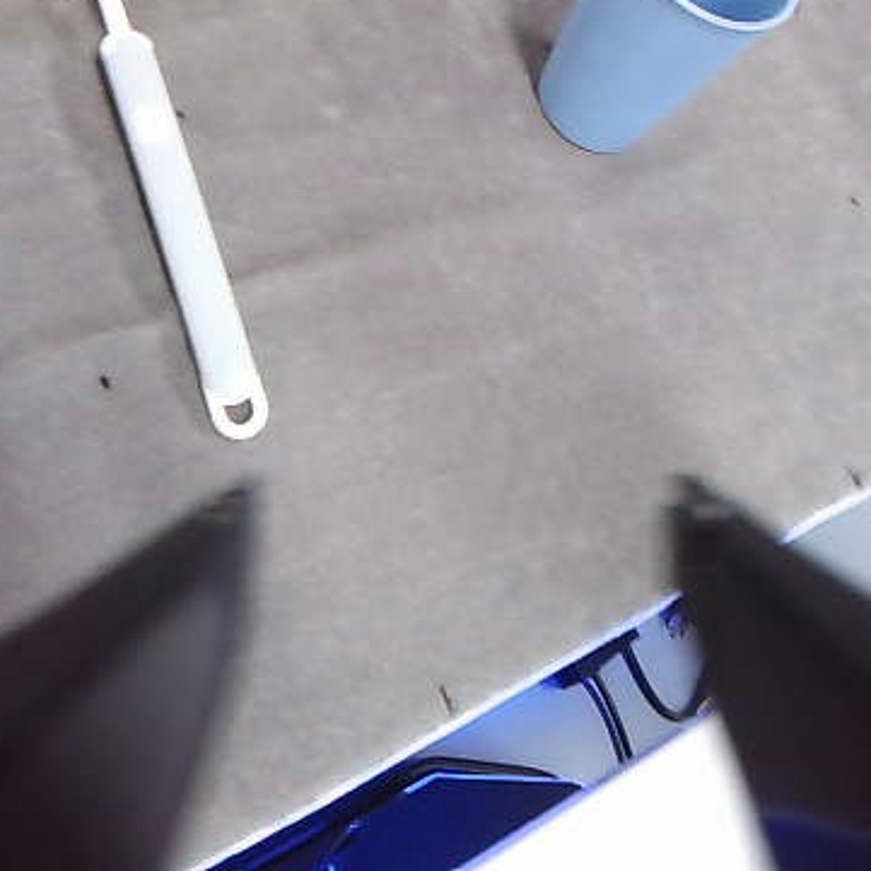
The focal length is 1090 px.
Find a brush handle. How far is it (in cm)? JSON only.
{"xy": [186, 237], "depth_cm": 39.9}
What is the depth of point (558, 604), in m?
0.41
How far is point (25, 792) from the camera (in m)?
0.08
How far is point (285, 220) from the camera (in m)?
0.44
